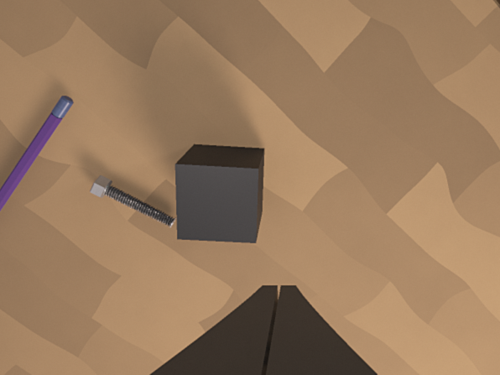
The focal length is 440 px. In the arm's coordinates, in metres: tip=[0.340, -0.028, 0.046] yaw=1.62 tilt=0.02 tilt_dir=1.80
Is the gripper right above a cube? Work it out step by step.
Cube: pixel (220, 193)
Spot straight below the gripper: (288, 171)
Offset right in the image ≈ -0.037 m
Offset up in the image ≈ 0.002 m
Image right, in the arm's axes = (cos(yaw), sin(yaw)) = (cos(1.62), sin(1.62)) = (-0.049, 0.999)
Image up, in the arm's axes = (-sin(yaw), cos(yaw)) = (-0.999, -0.049)
Move = offset right × image right + offset up × image up = -0.037 × (-0.049, 0.999) + 0.002 × (-0.999, -0.049) = (0.000, -0.037) m
Goal = tip + move = (0.340, -0.028) + (0.000, -0.037) = (0.340, -0.065) m
Length of the move = √(0.000² + (-0.037)²) = 0.037 m
Lined up (within 0.02 m)? 0.037 ≥ 0.02, so no
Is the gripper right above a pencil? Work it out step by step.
Pencil: pixel (20, 169)
Spot straight below the gripper: (288, 171)
Offset right in the image ≈ -0.169 m
Offset up in the image ≈ 0.004 m
Image right, in the arm's axes = (cos(yaw), sin(yaw)) = (cos(1.62), sin(1.62)) = (-0.049, 0.999)
Image up, in the arm's axes = (-sin(yaw), cos(yaw)) = (-0.999, -0.049)
Move = offset right × image right + offset up × image up = -0.169 × (-0.049, 0.999) + 0.004 × (-0.999, -0.049) = (0.004, -0.169) m
Goal = tip + move = (0.340, -0.028) + (0.004, -0.169) = (0.344, -0.197) m
Length of the move = √(0.004² + (-0.169)²) = 0.169 m
Lined up (within 0.02 m)? 0.169 ≥ 0.02, so no
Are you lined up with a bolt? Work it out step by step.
Bolt: pixel (122, 197)
Spot straight below the gripper: (288, 171)
Offset right in the image ≈ -0.106 m
Offset up in the image ≈ -0.014 m
Image right, in the arm's axes = (cos(yaw), sin(yaw)) = (cos(1.62), sin(1.62)) = (-0.049, 0.999)
Image up, in the arm's axes = (-sin(yaw), cos(yaw)) = (-0.999, -0.049)
Move = offset right × image right + offset up × image up = -0.106 × (-0.049, 0.999) + (-0.014) × (-0.999, -0.049) = (0.019, -0.105) m
Goal = tip + move = (0.340, -0.028) + (0.019, -0.105) = (0.359, -0.133) m
Length of the move = √(0.019² + (-0.105)²) = 0.107 m
Lined up (within 0.02 m)? 0.107 ≥ 0.02, so no
